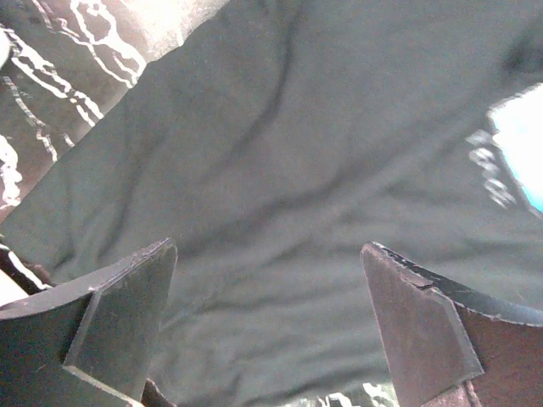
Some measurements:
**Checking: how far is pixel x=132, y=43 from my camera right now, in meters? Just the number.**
0.220

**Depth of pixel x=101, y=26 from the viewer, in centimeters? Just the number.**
21.9

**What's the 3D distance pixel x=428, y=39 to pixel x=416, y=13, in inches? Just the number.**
0.6

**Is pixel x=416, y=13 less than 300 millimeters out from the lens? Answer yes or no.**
yes

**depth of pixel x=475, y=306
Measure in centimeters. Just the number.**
7.8

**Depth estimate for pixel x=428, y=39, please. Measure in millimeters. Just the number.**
185

